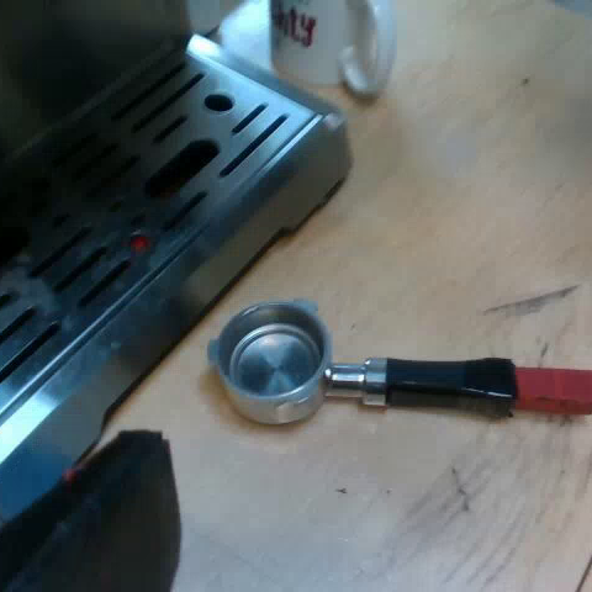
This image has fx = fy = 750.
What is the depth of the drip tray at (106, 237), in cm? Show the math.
Physical size ≈ 13.3 cm
Edge pixels: (3, 169), (179, 337)
Size in the image = √((179 − 3)² + (337 − 169)²) = 243 px
Distance = focal length × physical size / size in the image = 750 × 13.3 / 243 = 41.0 cm
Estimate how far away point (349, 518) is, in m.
0.374
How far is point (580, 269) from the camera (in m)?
0.487
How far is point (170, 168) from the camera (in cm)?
42.8
